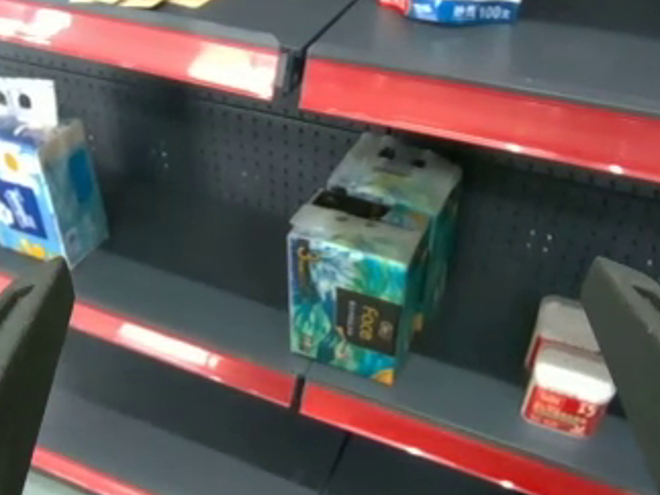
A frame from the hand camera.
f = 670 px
The green box at (374, 256) sits 674 millimetres from the camera.
The vector from the green box at (374, 256) to the spot at pixel (11, 254) has a length of 562 millimetres.
Between the spot at pixel (283, 172) and the spot at pixel (56, 119), the more distant from the lens is the spot at pixel (283, 172).
The spot at pixel (205, 275) has a depth from the camera of 917 millimetres.
The actual distance between the spot at pixel (56, 119) and the spot at pixel (460, 201) is close to 525 millimetres.
